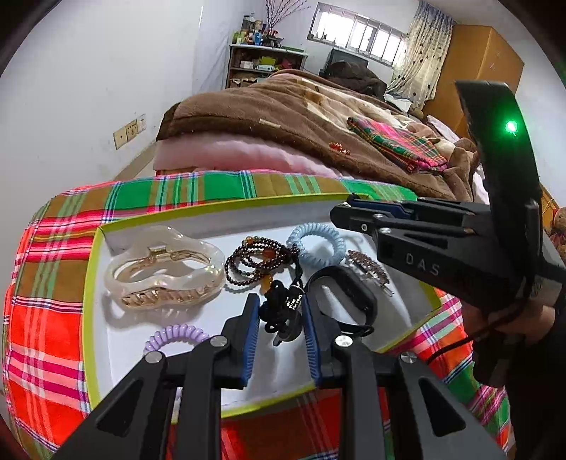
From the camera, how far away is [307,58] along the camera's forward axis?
5.548ft

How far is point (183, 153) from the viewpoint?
0.35 m

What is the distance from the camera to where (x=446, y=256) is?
3.06 inches

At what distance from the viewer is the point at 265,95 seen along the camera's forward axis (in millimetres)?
451

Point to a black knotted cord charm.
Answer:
(281, 311)

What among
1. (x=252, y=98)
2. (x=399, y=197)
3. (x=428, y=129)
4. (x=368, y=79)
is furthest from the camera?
(x=368, y=79)

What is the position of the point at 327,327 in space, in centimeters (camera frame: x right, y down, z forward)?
(2.0, 3.6, 8.6)

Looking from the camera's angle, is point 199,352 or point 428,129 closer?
point 199,352

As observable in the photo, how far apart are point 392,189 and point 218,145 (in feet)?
1.00

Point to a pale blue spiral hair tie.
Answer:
(317,244)

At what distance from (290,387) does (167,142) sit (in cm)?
42.6

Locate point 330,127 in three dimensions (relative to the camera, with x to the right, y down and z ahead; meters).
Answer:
(0.132, -0.306, 0.506)

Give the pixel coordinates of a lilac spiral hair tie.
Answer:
(177,336)

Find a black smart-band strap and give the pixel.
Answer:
(348,294)

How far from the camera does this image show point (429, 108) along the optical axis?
1.64 m

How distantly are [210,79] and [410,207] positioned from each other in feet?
6.32

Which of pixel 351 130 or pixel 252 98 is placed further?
pixel 351 130

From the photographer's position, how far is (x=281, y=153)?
35.6cm

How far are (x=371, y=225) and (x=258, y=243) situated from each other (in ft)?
0.30

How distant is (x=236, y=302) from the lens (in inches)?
6.26

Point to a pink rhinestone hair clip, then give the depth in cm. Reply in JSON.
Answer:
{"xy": [368, 265], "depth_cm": 20.2}

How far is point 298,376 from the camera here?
13.1cm
